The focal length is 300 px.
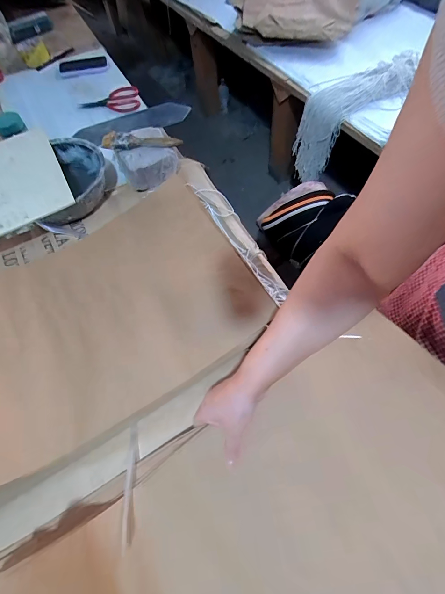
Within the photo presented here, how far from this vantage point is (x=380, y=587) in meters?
0.332

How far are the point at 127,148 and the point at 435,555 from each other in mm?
855

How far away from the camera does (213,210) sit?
0.660 m

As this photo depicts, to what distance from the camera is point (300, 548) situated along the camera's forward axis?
35.4cm

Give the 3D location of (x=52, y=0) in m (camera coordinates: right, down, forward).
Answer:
(-0.788, -1.370, 1.406)

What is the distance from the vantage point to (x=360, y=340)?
1.407 ft

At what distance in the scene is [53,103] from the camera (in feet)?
3.251

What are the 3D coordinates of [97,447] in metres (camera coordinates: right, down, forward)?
(-0.191, 0.230, 0.463)

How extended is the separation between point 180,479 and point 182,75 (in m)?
2.553

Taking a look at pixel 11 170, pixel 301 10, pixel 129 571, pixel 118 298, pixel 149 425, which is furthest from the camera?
pixel 301 10

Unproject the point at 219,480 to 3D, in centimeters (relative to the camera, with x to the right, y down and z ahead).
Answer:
(-0.3, 23.5, 39.0)

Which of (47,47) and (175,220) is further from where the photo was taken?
(47,47)

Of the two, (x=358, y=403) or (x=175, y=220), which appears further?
(x=175, y=220)

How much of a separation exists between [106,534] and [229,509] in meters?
0.147

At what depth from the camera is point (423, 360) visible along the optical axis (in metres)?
0.392

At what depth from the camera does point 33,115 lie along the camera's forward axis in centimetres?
101.1

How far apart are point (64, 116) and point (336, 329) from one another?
43.73 inches

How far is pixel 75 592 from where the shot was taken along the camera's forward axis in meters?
0.312

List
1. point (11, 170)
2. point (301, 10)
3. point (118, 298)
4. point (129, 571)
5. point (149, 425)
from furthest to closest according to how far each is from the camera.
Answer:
point (301, 10) > point (11, 170) > point (118, 298) > point (149, 425) > point (129, 571)

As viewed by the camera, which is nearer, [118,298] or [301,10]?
[118,298]

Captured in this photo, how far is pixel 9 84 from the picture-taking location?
3.375ft

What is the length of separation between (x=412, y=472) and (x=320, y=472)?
104 millimetres

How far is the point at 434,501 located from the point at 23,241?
2.781 feet
